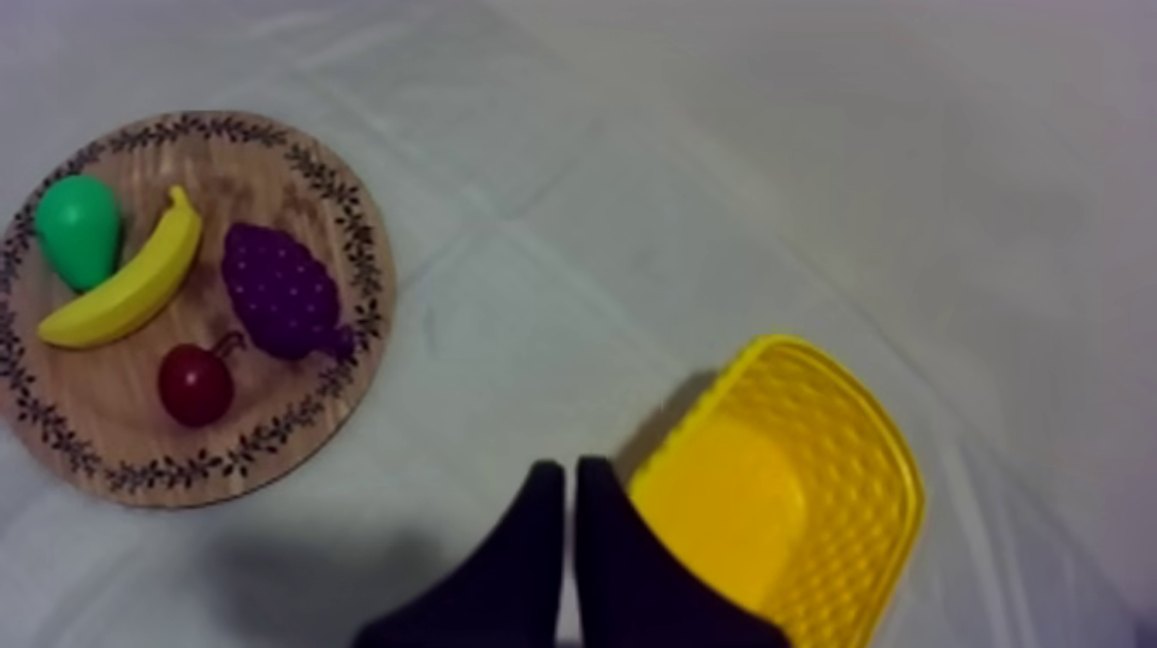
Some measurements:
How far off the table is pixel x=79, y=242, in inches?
Around 1.6 inches.
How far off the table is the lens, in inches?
Around 16.0 inches.
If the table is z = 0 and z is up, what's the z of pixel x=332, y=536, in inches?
Around 0.0 inches.
